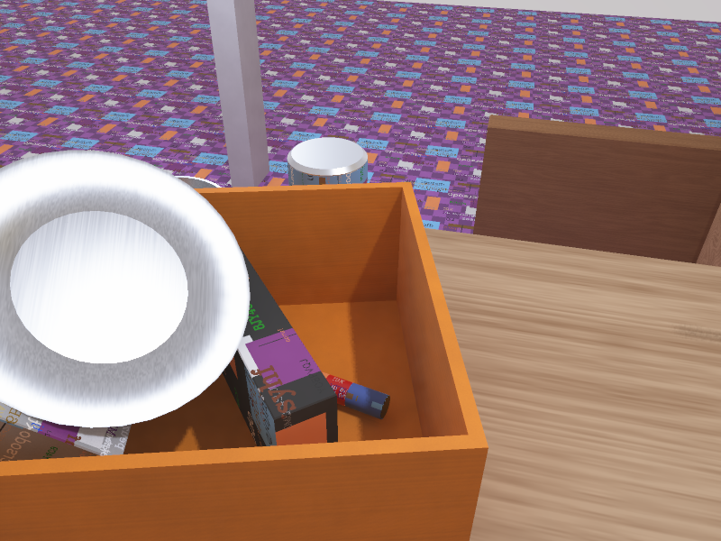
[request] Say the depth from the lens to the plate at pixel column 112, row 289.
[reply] around 37.1 centimetres
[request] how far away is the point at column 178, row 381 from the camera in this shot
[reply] around 35.9 centimetres
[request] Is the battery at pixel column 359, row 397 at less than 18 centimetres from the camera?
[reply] nope
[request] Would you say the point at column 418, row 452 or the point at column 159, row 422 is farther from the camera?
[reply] the point at column 159, row 422
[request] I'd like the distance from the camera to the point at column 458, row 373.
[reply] around 32.3 centimetres
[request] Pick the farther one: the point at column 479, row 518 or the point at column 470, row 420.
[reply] the point at column 479, row 518
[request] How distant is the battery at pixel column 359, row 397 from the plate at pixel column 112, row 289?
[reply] around 18.4 centimetres
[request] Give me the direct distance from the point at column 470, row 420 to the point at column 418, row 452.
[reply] around 3.2 centimetres
